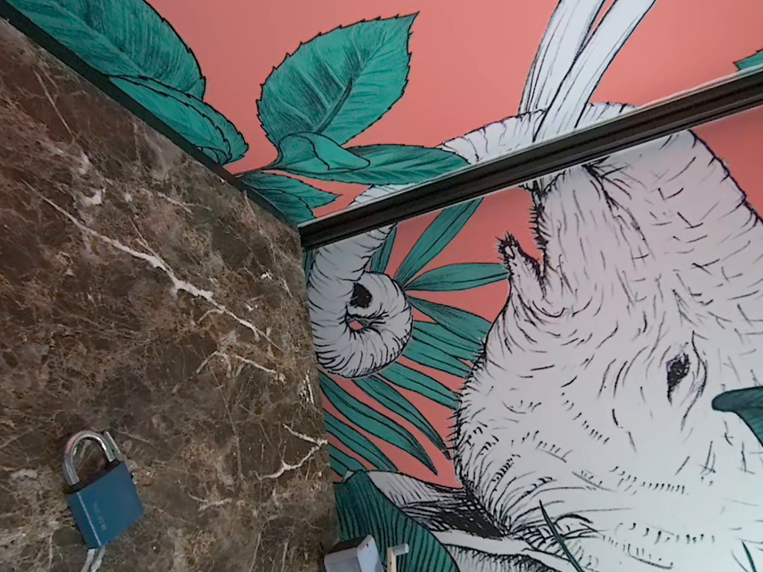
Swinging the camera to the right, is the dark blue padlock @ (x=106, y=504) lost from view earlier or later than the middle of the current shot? Earlier.
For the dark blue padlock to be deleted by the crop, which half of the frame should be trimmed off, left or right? Left.
